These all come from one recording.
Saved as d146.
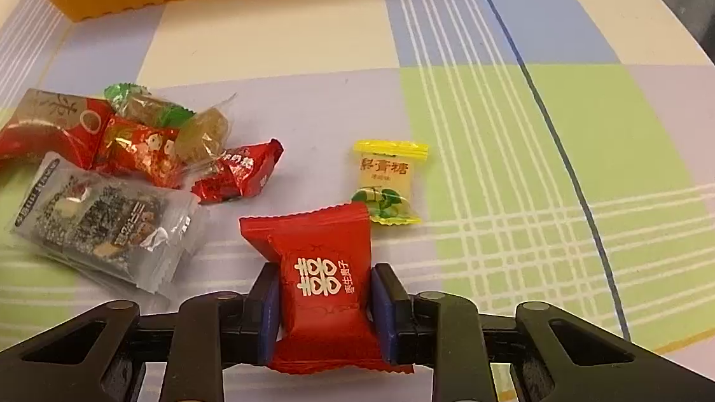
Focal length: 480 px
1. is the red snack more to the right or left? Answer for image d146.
Left.
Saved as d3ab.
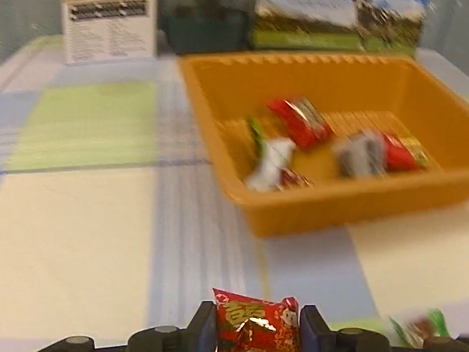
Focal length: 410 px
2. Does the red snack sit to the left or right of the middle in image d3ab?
Right.
